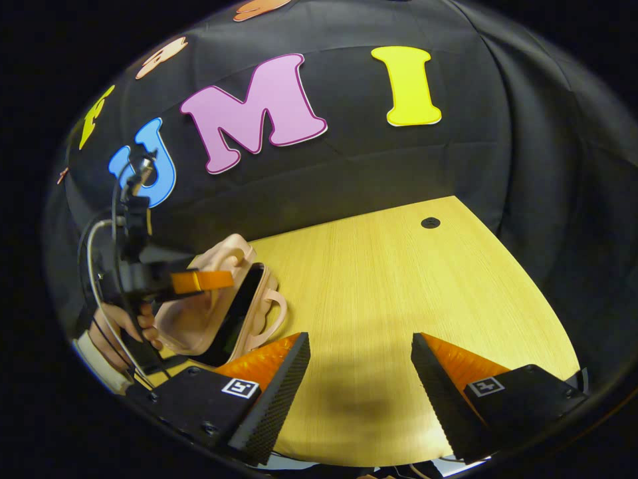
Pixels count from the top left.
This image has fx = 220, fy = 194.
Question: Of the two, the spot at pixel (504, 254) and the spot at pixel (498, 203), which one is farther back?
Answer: spot at pixel (498, 203)

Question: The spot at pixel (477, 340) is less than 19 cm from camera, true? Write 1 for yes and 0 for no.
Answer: 0

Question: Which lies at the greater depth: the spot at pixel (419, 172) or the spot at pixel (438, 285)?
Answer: spot at pixel (419, 172)

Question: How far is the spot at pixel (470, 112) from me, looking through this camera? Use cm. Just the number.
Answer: 39.6

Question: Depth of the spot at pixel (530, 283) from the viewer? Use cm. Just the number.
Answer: 26.2

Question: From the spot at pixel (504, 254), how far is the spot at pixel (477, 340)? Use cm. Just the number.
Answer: 25.9

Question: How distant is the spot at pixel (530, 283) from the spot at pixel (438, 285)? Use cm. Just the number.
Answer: 21.6

